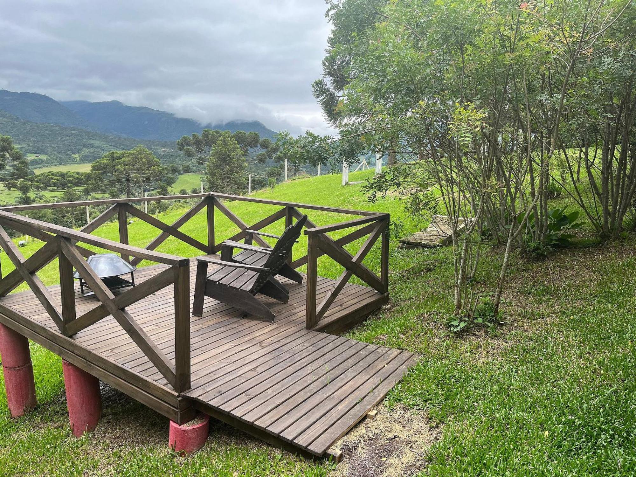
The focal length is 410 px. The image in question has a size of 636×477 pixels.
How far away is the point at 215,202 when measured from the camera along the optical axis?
23.3 feet

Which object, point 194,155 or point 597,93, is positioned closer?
point 597,93

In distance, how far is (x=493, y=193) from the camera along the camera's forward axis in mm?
4547

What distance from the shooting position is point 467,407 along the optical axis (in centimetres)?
287

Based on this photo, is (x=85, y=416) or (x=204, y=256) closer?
(x=85, y=416)

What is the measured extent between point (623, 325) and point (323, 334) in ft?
9.07

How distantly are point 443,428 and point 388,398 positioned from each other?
508mm

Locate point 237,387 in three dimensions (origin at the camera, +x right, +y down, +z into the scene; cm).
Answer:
(-64, 117, 322)

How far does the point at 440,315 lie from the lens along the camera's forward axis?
15.1ft

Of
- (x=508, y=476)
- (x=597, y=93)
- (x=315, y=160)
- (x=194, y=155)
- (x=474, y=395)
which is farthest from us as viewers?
(x=194, y=155)

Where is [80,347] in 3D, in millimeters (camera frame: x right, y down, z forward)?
(-2238, 1022, 3859)

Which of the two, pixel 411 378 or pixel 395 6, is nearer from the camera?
pixel 411 378

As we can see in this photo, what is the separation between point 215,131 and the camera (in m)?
37.9

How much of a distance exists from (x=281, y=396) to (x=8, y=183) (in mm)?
43861

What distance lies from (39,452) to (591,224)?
7.92 metres

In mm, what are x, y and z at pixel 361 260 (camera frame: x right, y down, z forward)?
(500, 256, 4758)

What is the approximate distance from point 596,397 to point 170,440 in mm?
3073

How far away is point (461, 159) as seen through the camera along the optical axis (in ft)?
14.4

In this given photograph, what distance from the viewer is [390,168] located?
5719mm

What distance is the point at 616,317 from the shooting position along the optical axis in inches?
152

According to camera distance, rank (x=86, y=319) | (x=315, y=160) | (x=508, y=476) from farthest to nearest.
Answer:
1. (x=315, y=160)
2. (x=86, y=319)
3. (x=508, y=476)

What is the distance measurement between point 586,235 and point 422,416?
496 centimetres

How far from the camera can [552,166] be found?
16.0ft
